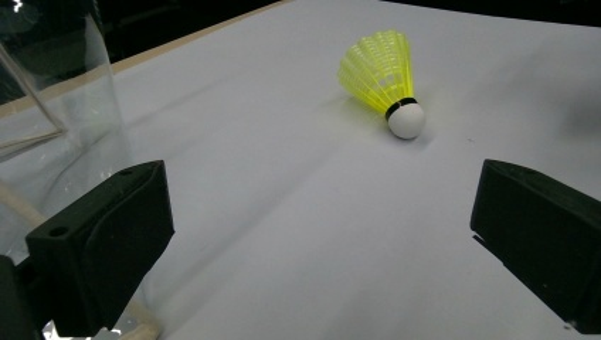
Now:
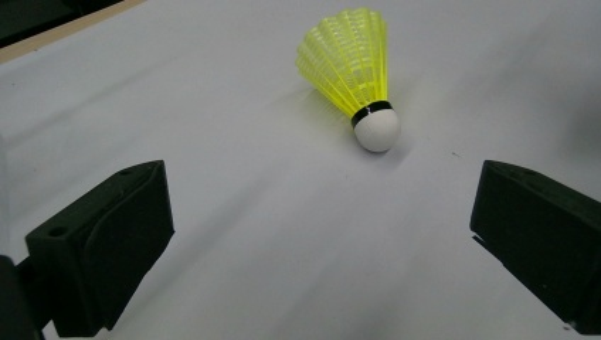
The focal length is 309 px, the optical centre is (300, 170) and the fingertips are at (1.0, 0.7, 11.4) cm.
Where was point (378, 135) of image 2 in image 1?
[408, 124]
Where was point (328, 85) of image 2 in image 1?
[365, 88]
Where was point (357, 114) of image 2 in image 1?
[390, 108]
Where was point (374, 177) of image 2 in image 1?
[402, 160]
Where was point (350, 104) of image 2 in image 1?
[384, 101]
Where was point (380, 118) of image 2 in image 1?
[409, 110]
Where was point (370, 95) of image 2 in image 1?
[400, 94]
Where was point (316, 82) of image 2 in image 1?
[355, 87]
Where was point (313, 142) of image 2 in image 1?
[354, 133]
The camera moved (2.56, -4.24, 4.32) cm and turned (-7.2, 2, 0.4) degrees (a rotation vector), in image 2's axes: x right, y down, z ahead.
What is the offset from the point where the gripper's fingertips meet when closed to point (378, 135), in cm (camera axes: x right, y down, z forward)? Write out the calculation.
Match in image 1: (408, 124)
Lens distortion: small
With the camera's turn undone = (408, 124) rotated by (7.2, -2, -0.4) degrees = (398, 83)
Disparity in y = 83 - 135 = -52 px
Pixels from centre = 83 - 170 = -87 px
Depth = (focal length * move down - pixels from centre * move ahead) / disparity = (309 * (-4.24) - (-87) * 4.32) / (-52) = (-1310.16 - (-375.84)) / (-52) = -934.32 / (-52) = 18.0 cm
Right of the camera = (x - centre x) * depth / focal length = (378 - 300) * 18.0 / 309 = 4.5 cm
Down from the camera = (y - centre y) * depth / focal length = (135 - 170) * 18.0 / 309 = -2.0 cm
From the fingertips = (right, down, depth) - fingertips = (4.5, -2.0, 18.0) - (1.0, 0.7, 11.4) = (3.5, -2.7, 6.6) cm
Between the fingers? no
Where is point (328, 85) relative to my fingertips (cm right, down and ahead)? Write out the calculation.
Match in image 1: (365, 88)
Lens distortion: small
With the camera's turn undone = (365, 88) rotated by (7.2, -2, -0.4) degrees = (356, 45)
Disparity in y = 45 - 85 = -40 px
Pixels from centre = 45 - 170 = -125 px
Depth = (focal length * move down - pixels from centre * move ahead) / disparity = (309 * (-4.24) - (-125) * 4.32) / (-40) = (-1310.16 - (-540)) / (-40) = -770.16 / (-40) = 19.3 cm
Right of the camera = (x - centre x) * depth / focal length = (328 - 300) * 19.3 / 309 = 1.7 cm
Down from the camera = (y - centre y) * depth / focal length = (85 - 170) * 19.3 / 309 = -5.3 cm
From the fingertips = (right, down, depth) - fingertips = (1.7, -5.3, 19.3) - (1.0, 0.7, 11.4) = (0.7, -6.0, 7.9) cm
Between the fingers? no
